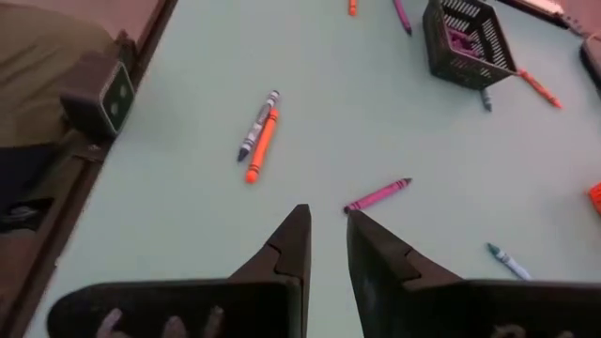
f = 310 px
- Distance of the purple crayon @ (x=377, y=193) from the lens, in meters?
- 0.299 meters
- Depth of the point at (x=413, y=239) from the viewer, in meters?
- 0.293 meters
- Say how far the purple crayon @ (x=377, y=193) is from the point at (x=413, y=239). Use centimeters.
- 5.6 centimeters
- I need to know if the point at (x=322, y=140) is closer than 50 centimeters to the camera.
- Yes
